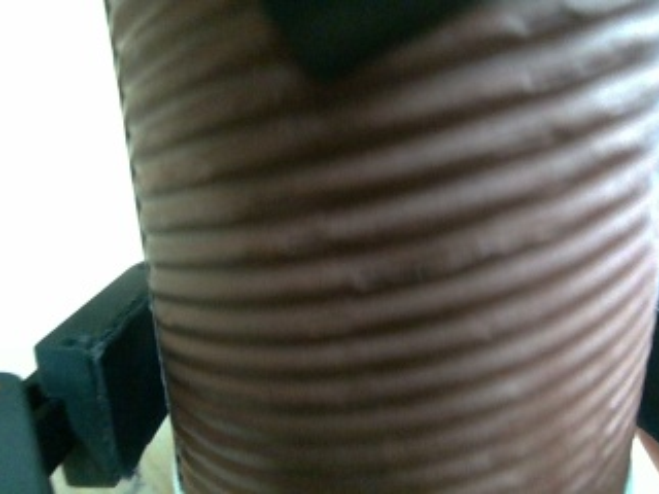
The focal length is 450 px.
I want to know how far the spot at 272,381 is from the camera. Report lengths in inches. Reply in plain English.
The depth of the spot at 272,381 is 2 in.
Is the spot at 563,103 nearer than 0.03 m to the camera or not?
Nope.
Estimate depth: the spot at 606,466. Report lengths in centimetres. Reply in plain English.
The estimated depth of the spot at 606,466 from the camera is 6 cm.
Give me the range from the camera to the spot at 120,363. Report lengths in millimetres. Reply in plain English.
Measured from the camera, the spot at 120,363 is 65 mm away.
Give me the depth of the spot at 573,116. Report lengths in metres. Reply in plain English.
From the viewpoint of this photo, the spot at 573,116 is 0.04 m away.
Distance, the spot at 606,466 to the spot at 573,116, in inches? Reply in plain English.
Taking depth into account, the spot at 606,466 and the spot at 573,116 are 2 in apart.
